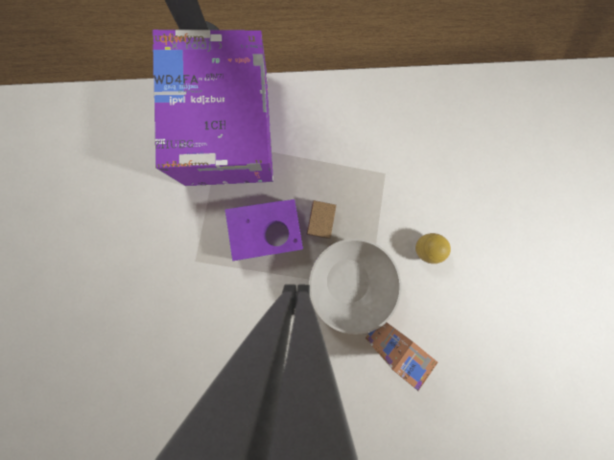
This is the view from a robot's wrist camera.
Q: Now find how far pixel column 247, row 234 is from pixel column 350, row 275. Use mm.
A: 203 millimetres
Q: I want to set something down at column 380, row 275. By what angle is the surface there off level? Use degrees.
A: 44°
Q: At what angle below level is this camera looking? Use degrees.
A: 83°
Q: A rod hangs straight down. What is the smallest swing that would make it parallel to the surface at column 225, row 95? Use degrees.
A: 90°
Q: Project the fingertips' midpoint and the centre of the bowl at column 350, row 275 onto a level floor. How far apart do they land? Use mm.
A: 111 millimetres
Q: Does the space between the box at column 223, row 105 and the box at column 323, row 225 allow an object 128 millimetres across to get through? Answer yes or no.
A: no
